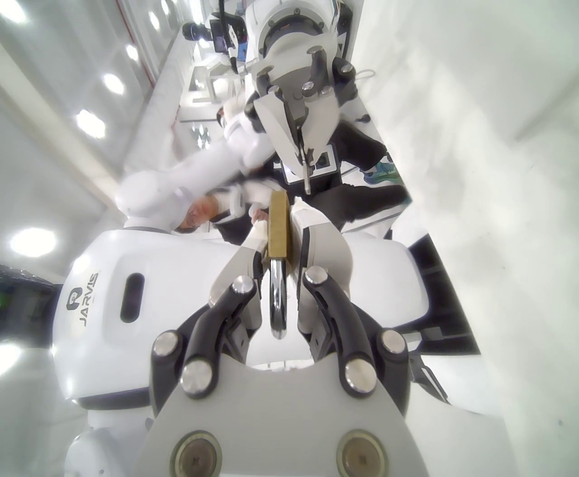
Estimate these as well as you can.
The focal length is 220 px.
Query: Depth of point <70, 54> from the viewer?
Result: 297.8 cm
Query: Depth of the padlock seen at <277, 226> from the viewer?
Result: 10.5 cm
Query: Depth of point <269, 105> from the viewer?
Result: 14.0 cm
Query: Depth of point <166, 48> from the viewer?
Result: 459.4 cm
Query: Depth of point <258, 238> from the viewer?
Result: 10.7 cm
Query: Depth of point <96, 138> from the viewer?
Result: 374.8 cm
